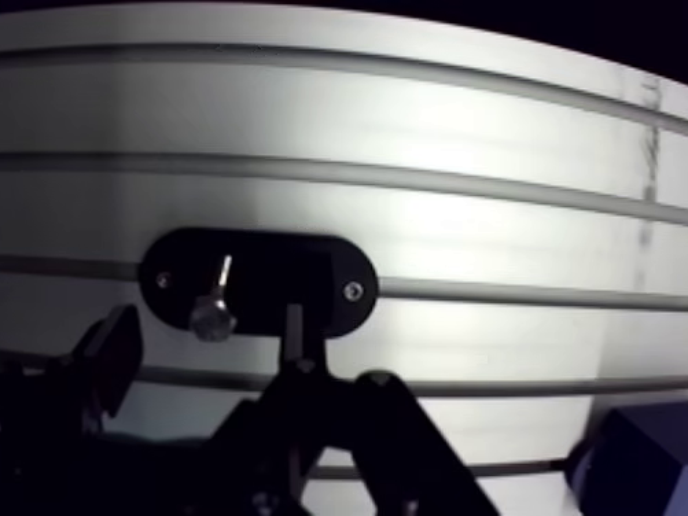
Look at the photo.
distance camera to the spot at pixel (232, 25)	8.3 in
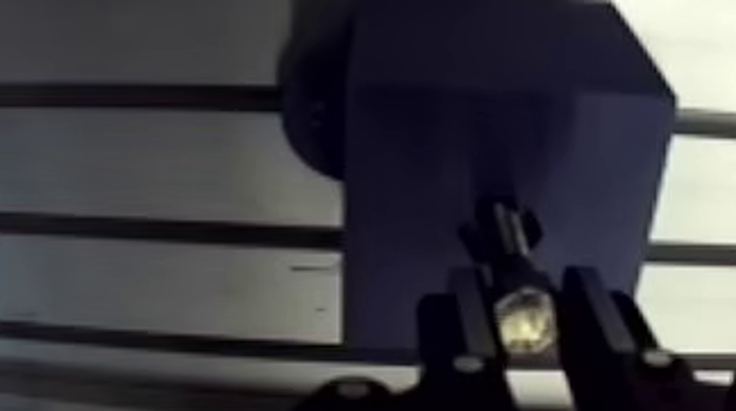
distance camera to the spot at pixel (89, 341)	12.7 in
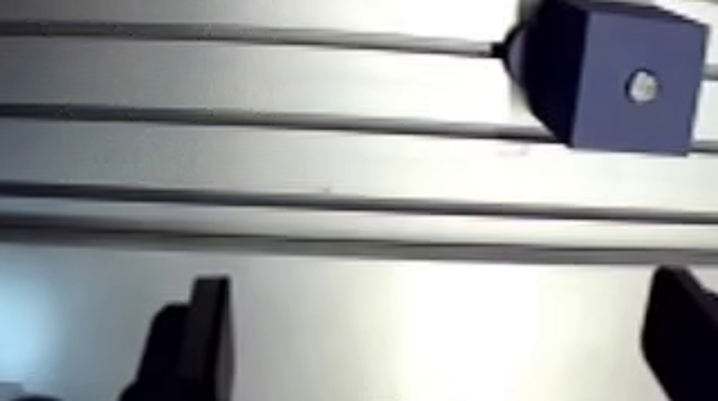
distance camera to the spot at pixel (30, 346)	20.5 in
